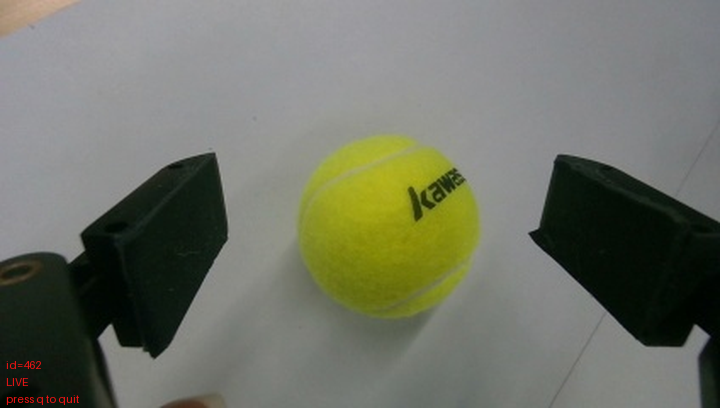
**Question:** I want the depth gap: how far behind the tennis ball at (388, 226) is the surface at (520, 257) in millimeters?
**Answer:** 72 millimeters

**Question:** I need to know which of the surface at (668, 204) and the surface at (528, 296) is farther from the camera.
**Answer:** the surface at (528, 296)

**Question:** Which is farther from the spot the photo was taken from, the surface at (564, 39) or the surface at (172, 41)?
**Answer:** the surface at (564, 39)

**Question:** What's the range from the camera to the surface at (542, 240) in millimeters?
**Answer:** 96 millimeters

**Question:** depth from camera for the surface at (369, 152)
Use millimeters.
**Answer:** 120 millimeters

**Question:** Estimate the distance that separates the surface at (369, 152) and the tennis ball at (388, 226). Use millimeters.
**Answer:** 27 millimeters

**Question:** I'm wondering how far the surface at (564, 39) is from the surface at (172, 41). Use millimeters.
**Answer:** 237 millimeters

